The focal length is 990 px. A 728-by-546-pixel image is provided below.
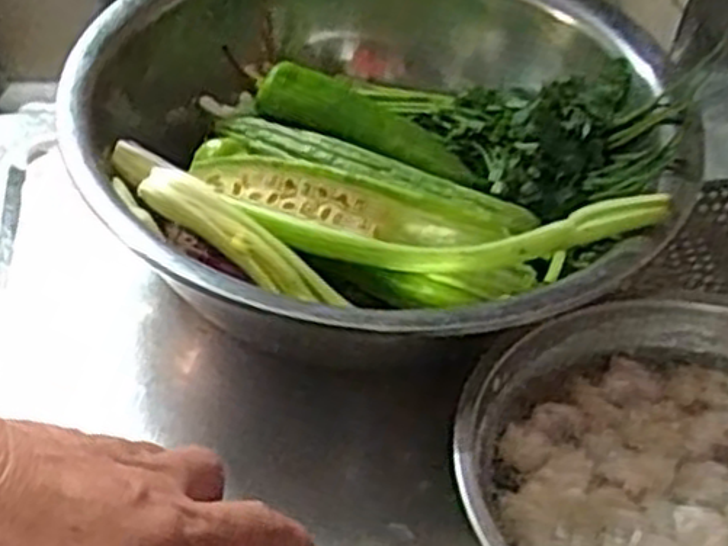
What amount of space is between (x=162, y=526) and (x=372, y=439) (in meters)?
0.399

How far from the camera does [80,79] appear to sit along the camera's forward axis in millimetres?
695

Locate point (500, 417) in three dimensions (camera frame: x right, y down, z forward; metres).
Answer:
(0.079, 0.086, 0.603)

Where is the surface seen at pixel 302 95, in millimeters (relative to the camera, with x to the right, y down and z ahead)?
(-51, -142, 803)

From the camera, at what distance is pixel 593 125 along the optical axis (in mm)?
767

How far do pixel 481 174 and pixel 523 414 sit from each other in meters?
0.222

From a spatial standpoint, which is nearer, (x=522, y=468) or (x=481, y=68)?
(x=522, y=468)

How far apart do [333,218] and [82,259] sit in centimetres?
29.3

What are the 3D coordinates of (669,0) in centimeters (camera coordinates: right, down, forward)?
(34.7, -31.5, 125.7)

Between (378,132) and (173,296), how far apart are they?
209mm

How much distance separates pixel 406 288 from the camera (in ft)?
2.306

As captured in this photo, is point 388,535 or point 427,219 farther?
point 427,219

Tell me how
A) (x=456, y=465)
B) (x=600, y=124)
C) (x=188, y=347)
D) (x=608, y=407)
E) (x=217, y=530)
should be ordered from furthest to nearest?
(x=600, y=124) → (x=188, y=347) → (x=608, y=407) → (x=456, y=465) → (x=217, y=530)

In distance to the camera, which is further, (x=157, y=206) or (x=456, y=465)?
(x=157, y=206)

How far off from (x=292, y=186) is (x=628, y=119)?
0.241 metres

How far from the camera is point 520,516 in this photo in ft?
1.838

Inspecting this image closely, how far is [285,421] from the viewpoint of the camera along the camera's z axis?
69.3 cm

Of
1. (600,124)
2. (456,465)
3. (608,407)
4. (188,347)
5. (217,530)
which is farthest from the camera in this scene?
(600,124)

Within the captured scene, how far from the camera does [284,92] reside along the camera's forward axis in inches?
31.75

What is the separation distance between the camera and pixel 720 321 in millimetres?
660

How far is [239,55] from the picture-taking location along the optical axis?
2.699 ft

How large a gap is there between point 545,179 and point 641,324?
0.151 m

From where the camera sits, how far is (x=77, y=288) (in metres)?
0.892
